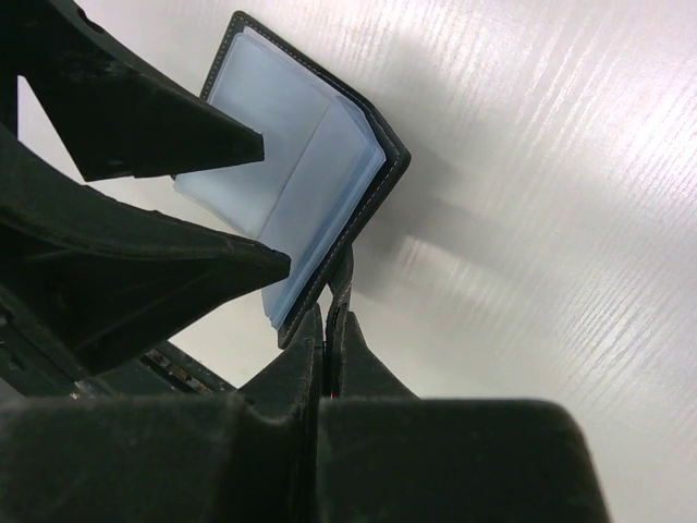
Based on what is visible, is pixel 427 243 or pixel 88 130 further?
pixel 427 243

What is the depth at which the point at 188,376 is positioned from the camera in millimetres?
309

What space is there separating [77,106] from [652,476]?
29.1 centimetres

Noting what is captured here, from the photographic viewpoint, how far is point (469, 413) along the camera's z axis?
0.033 metres

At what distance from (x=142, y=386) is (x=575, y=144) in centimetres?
33.3

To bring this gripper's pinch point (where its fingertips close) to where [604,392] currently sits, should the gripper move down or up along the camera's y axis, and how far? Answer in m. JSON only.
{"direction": "down", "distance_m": 0.041}

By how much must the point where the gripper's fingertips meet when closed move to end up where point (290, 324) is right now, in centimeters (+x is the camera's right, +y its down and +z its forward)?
(-2.0, 0.6, 3.3)

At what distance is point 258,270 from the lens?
15.8cm

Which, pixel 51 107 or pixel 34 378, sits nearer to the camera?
pixel 51 107

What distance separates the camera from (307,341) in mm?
110

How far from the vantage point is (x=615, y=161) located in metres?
0.174

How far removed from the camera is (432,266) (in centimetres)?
21.5

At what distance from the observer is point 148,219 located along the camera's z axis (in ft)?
0.382

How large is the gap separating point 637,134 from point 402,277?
119 millimetres

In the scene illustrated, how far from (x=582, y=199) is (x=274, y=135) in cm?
14.7

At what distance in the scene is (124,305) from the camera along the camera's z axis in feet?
0.432

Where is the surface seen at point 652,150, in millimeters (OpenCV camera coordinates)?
(120, -45, 168)

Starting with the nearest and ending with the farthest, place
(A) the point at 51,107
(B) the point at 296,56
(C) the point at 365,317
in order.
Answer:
(A) the point at 51,107, (B) the point at 296,56, (C) the point at 365,317

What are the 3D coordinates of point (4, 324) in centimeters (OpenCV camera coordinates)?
(-8.4, 1.5, 10.3)

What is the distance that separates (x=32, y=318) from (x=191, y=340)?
0.655 ft

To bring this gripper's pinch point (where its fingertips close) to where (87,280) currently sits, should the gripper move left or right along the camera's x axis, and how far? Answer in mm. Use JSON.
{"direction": "left", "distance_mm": 70}

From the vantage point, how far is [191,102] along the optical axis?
0.548ft

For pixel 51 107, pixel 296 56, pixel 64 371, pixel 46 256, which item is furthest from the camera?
pixel 296 56

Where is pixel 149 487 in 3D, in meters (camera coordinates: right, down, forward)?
(-0.014, 0.016, 0.030)

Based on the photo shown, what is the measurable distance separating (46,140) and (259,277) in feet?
0.820

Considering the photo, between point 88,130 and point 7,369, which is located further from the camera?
point 7,369

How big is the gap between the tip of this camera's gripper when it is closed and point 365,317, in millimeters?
90
